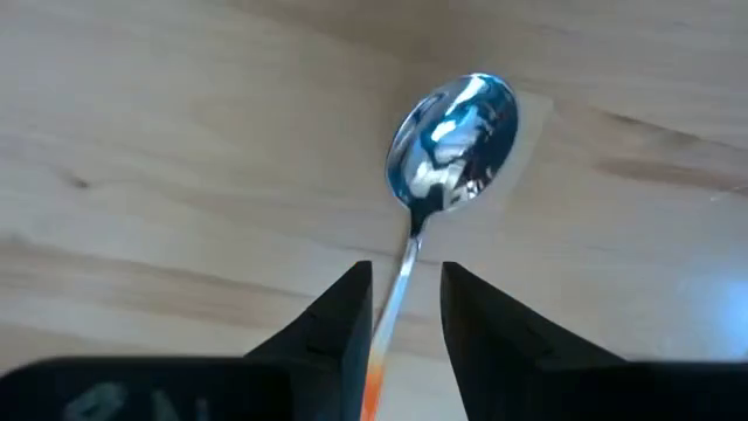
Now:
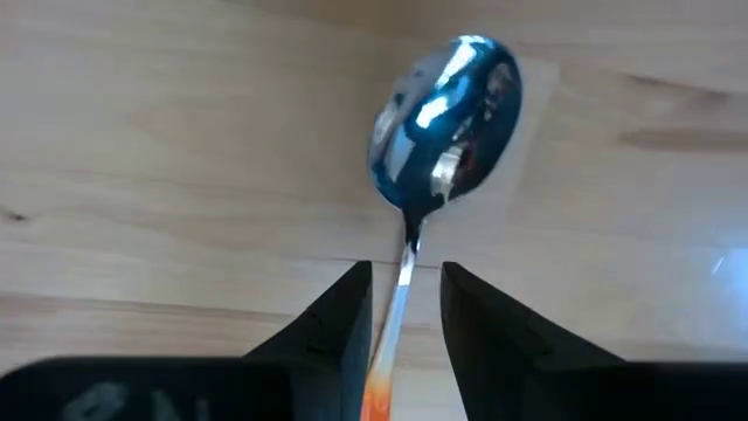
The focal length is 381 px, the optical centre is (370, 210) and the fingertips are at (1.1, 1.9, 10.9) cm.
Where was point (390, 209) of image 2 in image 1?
[400, 207]
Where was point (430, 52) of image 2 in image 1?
[447, 81]
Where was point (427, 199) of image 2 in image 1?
[432, 201]
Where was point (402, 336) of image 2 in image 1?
[399, 323]
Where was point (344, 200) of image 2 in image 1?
[359, 196]
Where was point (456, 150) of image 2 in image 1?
[461, 162]
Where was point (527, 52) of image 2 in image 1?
[526, 87]
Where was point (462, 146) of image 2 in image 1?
[466, 160]
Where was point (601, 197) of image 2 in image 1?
[582, 215]
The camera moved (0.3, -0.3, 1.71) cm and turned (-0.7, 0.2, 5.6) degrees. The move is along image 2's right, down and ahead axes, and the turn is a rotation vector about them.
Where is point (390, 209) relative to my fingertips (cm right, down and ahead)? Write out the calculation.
Same point in image 1: (400, 207)
Lens distortion: small
Corrected for the turn = (400, 207) rotated by (0.7, -0.2, -5.6) degrees = (398, 200)
Shift in y = 200 - 209 = -9 px, too small to triangulate
Estimated depth ≈ 11.0 cm
Right of the camera = (x - centre x) * depth / focal length = (390 - 370) * 11.0 / 381 = 0.6 cm
Down from the camera = (y - centre y) * depth / focal length = (209 - 210) * 11.0 / 381 = 0.0 cm
Offset = (right, down, depth) - fingertips = (0.6, 0.0, 11.0) - (1.1, 1.9, 10.9) = (-0.5, -1.9, 0.1) cm
If I closed now, would that point be between the fingertips? maybe
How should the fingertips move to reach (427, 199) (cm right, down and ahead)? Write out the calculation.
Same point in image 1: (432, 201)
Lens distortion: small
Corrected for the turn = (432, 201) rotated by (0.7, -0.2, -5.6) degrees = (429, 190)
Shift in y = 190 - 199 = -9 px, too small to triangulate
Estimated depth ≈ 10.1 cm
Right of the camera = (x - centre x) * depth / focal length = (427 - 370) * 10.1 / 381 = 1.5 cm
Down from the camera = (y - centre y) * depth / focal length = (199 - 210) * 10.1 / 381 = -0.3 cm
Offset = (right, down, depth) - fingertips = (1.5, -0.3, 10.1) - (1.1, 1.9, 10.9) = (0.4, -2.2, -0.8) cm
If I closed now, would that point be between the fingertips? no
